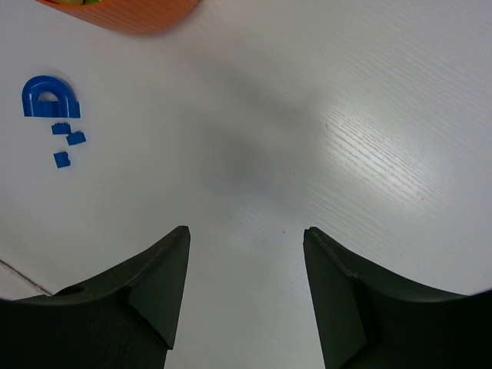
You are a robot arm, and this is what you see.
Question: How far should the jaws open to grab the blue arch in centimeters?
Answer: Approximately 4.8 centimeters.

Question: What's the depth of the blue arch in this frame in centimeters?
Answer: Approximately 29.5 centimeters.

